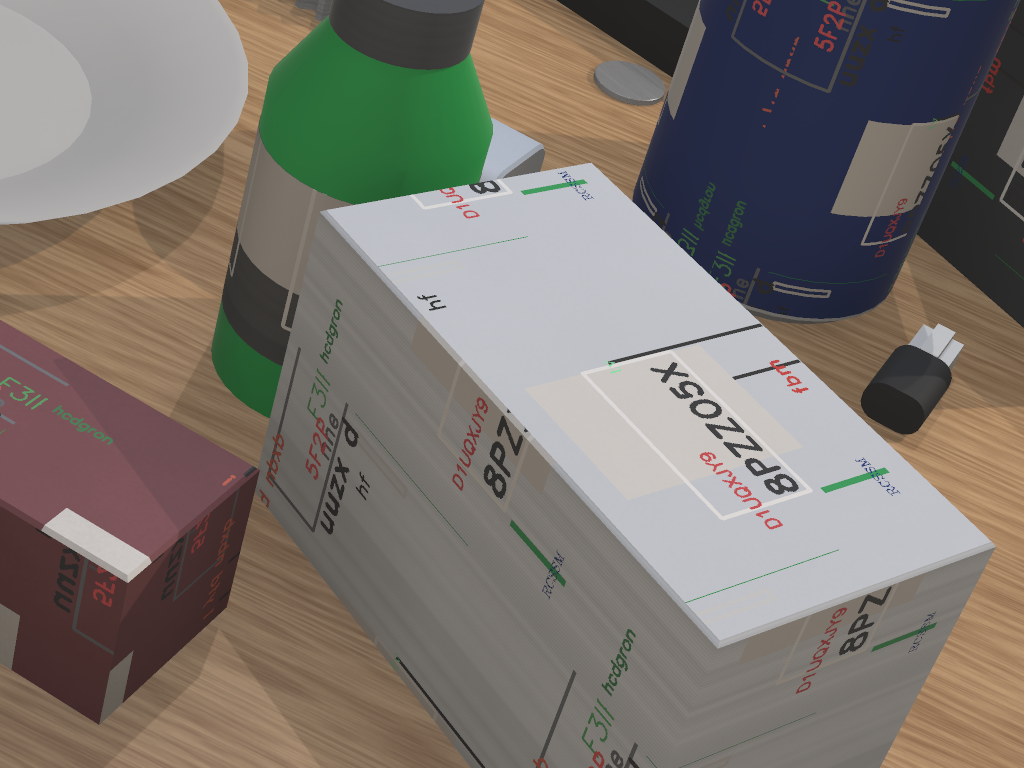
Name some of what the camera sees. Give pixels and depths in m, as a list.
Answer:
- plug [912, 380]: 0.536 m
- box [599, 492]: 0.370 m

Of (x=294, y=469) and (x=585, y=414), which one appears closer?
(x=585, y=414)

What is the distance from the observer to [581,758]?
38.4cm

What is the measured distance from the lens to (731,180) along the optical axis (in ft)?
1.771

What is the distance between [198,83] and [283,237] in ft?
0.365

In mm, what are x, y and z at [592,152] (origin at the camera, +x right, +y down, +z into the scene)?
(22, -65, 606)

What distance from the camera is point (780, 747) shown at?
0.388m

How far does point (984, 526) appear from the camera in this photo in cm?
51.6

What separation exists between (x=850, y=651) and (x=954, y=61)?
19.0 cm

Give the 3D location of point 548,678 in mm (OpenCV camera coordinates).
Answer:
(7, 52, 387)

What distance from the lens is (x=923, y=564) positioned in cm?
37.7

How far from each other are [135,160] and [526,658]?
0.189m

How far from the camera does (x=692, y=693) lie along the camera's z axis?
0.355m

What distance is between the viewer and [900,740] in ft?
1.478

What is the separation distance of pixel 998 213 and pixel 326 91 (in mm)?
227

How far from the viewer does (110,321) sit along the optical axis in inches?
19.40

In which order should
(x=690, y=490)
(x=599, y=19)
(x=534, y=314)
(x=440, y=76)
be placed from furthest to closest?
(x=599, y=19), (x=440, y=76), (x=534, y=314), (x=690, y=490)

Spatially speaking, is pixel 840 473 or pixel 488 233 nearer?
pixel 840 473
